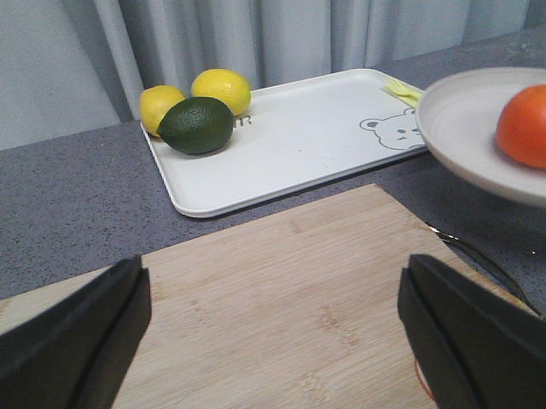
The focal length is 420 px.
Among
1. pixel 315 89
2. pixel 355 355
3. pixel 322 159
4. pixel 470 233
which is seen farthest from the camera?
pixel 315 89

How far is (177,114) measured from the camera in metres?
0.462

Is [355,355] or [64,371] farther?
[355,355]

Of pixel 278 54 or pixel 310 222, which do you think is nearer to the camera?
pixel 310 222

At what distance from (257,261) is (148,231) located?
0.400 ft

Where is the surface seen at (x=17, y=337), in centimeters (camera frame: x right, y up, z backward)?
(-4.1, -2.5, -6.8)

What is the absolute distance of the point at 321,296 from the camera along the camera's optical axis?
288 millimetres

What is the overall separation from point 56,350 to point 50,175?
0.470 m

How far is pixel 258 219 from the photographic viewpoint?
0.364 m

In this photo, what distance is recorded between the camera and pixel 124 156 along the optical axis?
512 millimetres

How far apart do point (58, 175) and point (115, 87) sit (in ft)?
0.562

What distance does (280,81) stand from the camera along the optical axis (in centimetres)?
70.3

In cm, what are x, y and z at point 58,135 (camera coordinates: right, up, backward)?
(-29.2, 6.9, -57.2)

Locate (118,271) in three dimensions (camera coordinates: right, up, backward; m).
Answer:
(-0.035, -0.019, -0.094)

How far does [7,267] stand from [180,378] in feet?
0.692

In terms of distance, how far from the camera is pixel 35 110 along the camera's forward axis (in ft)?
1.786

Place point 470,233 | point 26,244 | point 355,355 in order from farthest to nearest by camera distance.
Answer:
point 26,244 > point 470,233 > point 355,355

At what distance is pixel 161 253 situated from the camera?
33.5 centimetres

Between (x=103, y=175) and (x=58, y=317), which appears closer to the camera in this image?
(x=58, y=317)

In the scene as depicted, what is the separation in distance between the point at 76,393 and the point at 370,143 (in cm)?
45.1

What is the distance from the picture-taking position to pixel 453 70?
27.23 inches

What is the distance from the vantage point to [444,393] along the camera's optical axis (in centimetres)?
8.9

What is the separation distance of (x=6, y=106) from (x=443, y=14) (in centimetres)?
72.3
